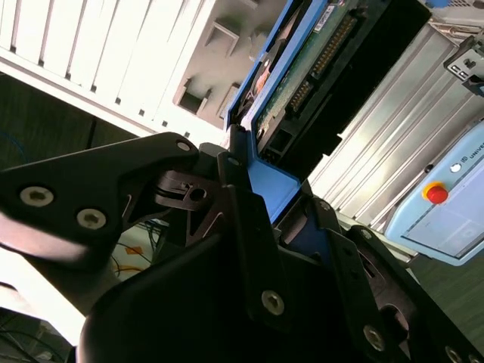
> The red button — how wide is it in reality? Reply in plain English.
About 2.9 cm.
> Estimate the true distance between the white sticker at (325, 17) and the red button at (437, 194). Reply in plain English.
About 46.4 cm.
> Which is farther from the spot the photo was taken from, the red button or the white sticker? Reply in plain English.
The red button, by depth.
